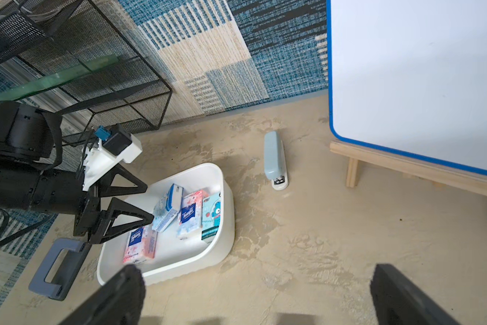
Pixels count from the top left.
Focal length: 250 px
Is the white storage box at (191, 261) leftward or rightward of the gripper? left
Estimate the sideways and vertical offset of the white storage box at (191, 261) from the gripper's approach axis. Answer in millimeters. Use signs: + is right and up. (-97, -222)
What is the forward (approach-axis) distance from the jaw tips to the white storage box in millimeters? 185
